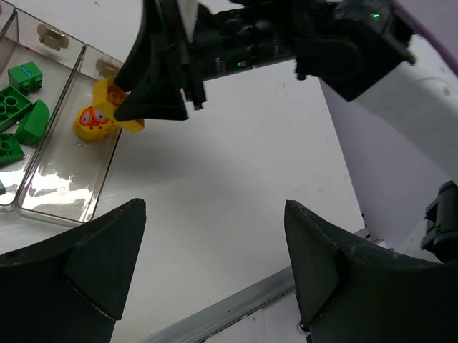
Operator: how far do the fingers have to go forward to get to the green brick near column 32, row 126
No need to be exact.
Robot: Still 17 cm.
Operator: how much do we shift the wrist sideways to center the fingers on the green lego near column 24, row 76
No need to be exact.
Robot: For the green lego near column 24, row 76: 24 cm to the left.
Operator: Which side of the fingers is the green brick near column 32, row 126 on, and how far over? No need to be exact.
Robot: Just about 23 cm to the left.
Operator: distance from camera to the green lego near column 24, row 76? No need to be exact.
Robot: Roughly 35 cm.
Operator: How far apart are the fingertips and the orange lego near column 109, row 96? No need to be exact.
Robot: Around 21 cm to the orange lego near column 109, row 96.
